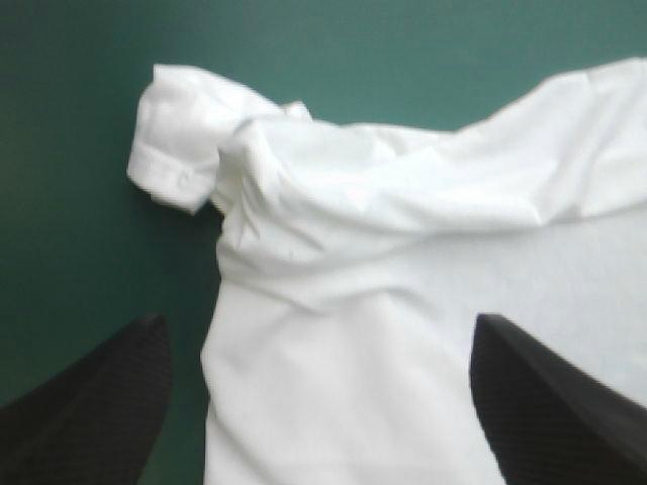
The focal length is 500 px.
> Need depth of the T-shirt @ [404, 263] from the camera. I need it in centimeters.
31.8 centimeters
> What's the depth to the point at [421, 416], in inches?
11.7 inches
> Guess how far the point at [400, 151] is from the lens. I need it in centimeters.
32.9 centimeters
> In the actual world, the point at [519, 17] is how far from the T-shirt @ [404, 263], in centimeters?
20.5 centimeters
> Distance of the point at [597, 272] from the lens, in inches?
13.0 inches
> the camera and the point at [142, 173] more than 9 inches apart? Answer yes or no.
Yes
